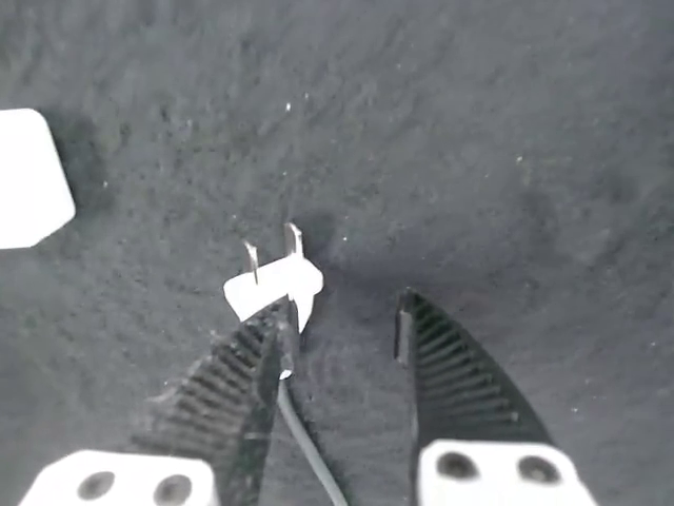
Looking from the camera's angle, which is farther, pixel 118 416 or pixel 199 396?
pixel 118 416

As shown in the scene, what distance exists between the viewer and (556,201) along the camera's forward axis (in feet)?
0.414

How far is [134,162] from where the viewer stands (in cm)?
12.3

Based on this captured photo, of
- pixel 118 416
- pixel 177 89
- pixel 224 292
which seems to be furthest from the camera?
pixel 118 416

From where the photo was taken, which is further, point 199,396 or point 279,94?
point 279,94

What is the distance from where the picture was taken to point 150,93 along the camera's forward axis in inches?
4.55

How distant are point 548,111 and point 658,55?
2.7cm

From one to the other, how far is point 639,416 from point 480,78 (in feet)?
0.408

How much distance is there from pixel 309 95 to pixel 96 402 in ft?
0.399

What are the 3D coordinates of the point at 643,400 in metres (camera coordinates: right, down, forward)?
(0.101, 0.050, 0.154)

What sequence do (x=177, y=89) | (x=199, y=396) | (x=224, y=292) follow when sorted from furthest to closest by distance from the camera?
(x=224, y=292) → (x=177, y=89) → (x=199, y=396)

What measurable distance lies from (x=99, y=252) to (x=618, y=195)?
141 millimetres

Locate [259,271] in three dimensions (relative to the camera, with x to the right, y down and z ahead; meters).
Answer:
(-0.020, 0.007, 0.136)

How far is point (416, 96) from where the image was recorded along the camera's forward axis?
0.377ft

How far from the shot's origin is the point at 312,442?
16.3cm

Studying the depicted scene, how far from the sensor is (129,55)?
0.112 m

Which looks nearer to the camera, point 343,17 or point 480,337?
point 343,17

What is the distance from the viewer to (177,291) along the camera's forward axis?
14.0cm

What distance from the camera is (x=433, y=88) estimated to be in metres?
0.114

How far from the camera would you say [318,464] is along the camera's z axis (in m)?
0.166

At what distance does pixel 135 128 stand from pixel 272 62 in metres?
0.038

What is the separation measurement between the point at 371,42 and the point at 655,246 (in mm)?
95

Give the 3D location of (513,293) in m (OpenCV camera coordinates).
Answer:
(0.053, 0.014, 0.138)
